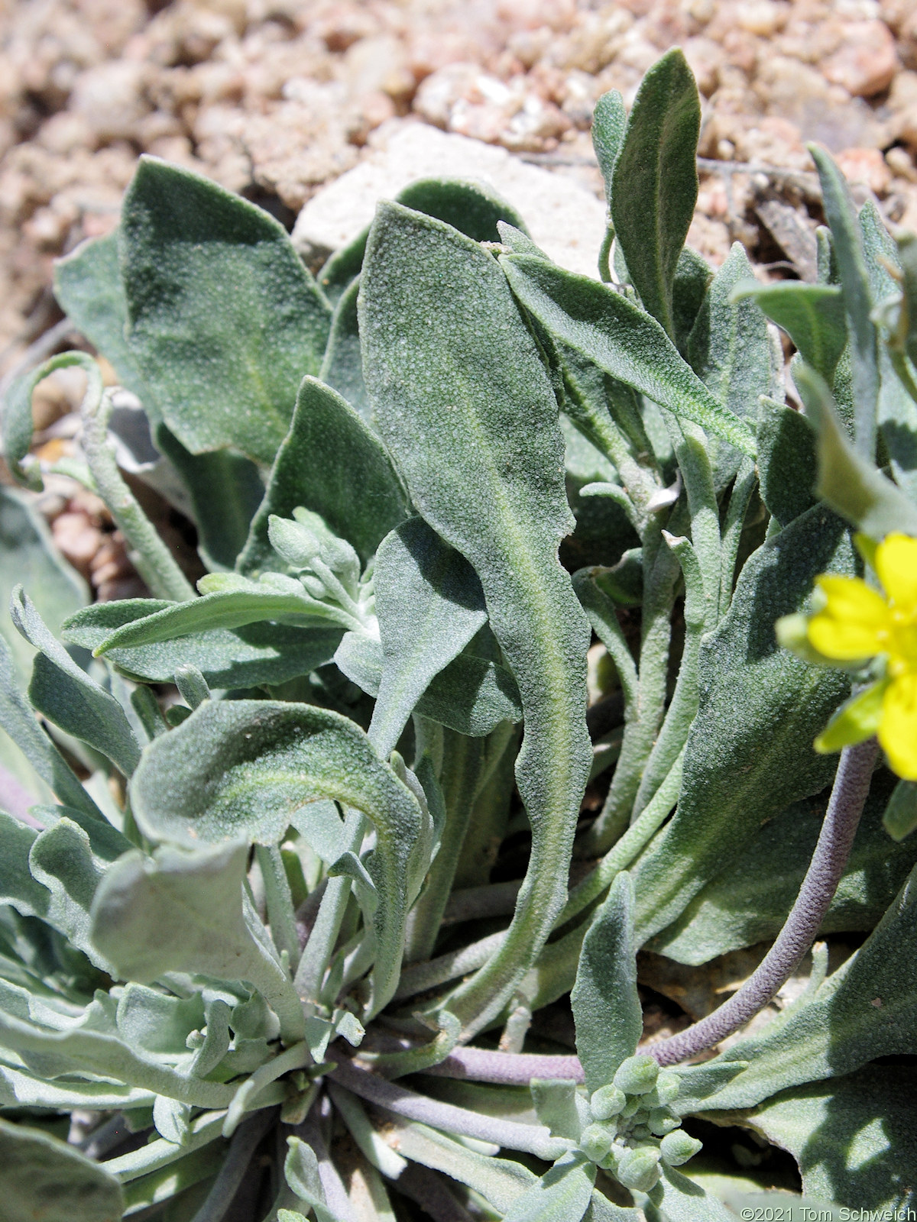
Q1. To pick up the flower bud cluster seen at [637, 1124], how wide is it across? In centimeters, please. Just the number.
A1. 1.0

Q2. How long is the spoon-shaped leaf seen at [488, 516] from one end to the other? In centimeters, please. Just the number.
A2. 6.9

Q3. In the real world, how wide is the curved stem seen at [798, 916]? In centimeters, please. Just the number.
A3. 0.3

